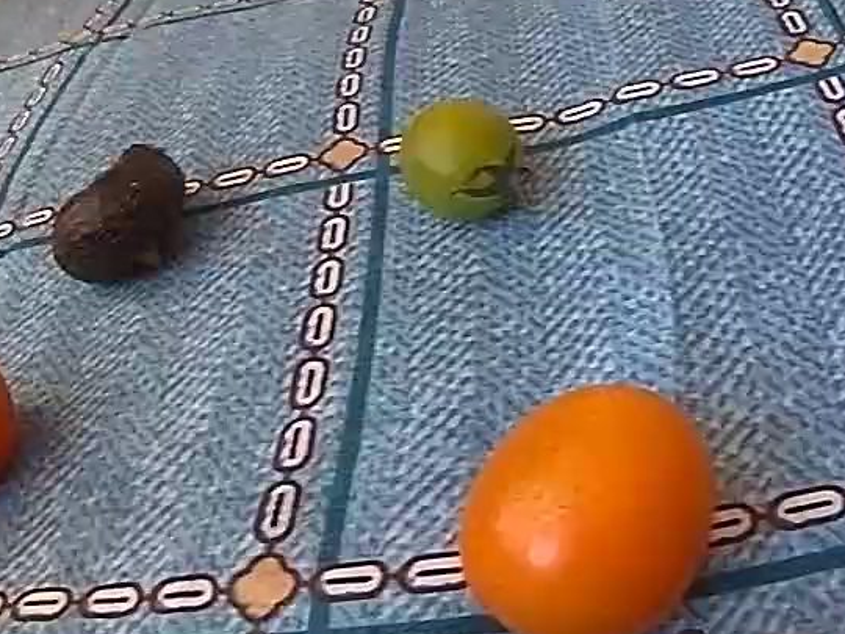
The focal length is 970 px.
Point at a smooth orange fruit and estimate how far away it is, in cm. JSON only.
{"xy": [582, 534], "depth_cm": 13.0}
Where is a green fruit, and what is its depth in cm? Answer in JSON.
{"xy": [462, 144], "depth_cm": 20.6}
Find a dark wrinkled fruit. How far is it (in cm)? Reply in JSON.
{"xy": [122, 223], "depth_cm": 21.5}
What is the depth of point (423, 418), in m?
0.183
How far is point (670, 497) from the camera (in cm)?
13.1
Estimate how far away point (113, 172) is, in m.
0.219
